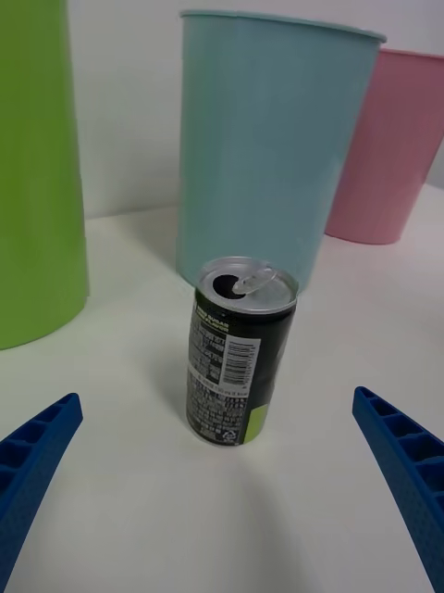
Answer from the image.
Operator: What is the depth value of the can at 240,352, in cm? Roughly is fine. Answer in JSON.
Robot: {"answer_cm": 18}
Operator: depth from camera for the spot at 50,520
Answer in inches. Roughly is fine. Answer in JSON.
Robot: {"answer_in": 7}
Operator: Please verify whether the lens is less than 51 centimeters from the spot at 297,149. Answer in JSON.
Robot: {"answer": true}
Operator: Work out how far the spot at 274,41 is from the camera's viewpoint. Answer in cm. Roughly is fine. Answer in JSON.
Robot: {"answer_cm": 23}
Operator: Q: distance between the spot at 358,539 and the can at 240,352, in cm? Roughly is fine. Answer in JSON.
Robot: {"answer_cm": 11}
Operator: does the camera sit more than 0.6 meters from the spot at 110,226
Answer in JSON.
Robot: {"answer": false}
